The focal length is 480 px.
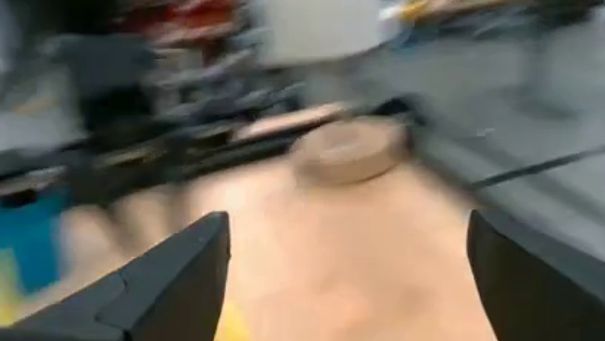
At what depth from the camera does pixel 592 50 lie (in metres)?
3.617

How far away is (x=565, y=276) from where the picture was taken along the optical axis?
7.3cm

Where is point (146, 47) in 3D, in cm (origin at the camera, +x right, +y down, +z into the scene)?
(-10.9, -8.6, 33.0)

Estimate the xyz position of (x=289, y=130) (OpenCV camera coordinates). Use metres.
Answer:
(-0.021, -0.066, 0.777)

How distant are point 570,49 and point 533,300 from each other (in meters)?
4.325

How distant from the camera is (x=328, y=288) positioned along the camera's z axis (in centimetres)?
44.7

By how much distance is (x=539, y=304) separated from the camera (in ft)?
0.263

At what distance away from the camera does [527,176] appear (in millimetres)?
2155

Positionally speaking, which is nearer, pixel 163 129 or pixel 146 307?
pixel 146 307

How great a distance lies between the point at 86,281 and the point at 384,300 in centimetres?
31.8

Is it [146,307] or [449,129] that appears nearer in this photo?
[146,307]

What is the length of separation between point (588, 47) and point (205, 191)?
394.3 centimetres

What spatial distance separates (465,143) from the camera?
2569mm

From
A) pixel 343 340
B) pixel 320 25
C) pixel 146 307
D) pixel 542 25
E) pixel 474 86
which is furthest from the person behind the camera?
pixel 474 86

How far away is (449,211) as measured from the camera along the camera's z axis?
53.0 centimetres

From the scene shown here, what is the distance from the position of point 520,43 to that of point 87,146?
4.400 metres

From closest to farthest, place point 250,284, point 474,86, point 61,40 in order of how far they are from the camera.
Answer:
point 61,40
point 250,284
point 474,86

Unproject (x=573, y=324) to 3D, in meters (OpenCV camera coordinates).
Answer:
(0.040, 0.023, 0.072)

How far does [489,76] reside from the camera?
3.501 metres

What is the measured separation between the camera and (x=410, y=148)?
2.137 ft

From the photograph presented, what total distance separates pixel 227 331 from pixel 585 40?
4363mm

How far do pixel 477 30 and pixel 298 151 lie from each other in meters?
4.627

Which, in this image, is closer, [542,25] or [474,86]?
[542,25]
